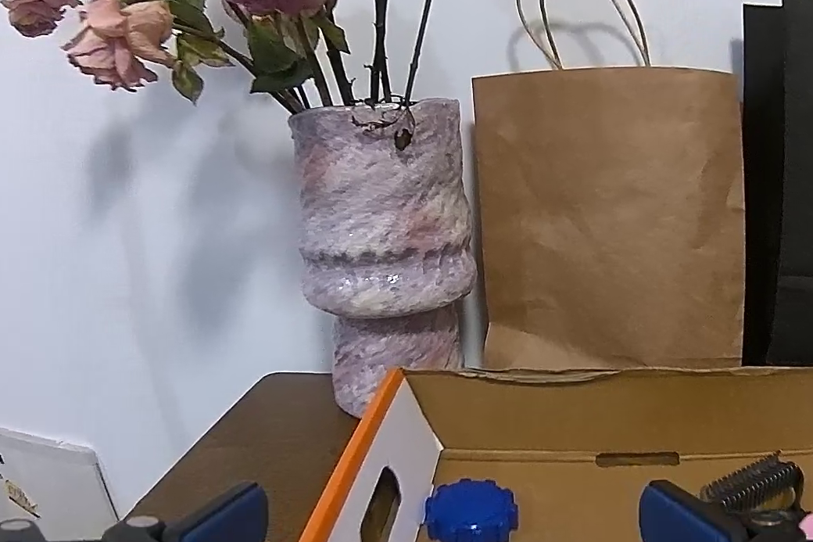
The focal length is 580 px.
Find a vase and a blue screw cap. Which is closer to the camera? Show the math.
Vase: pixel (386, 213), depth ≈ 37.4 cm
Blue screw cap: pixel (473, 517), depth ≈ 31.3 cm
Comparison: 31.3 < 37.4
Closer: blue screw cap
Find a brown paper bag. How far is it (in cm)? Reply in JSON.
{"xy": [612, 181], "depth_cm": 39.9}
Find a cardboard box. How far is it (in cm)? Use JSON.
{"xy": [577, 443], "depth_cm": 38.5}
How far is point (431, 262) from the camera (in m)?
0.40
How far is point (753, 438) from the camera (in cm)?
36.6
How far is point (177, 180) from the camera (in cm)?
52.9
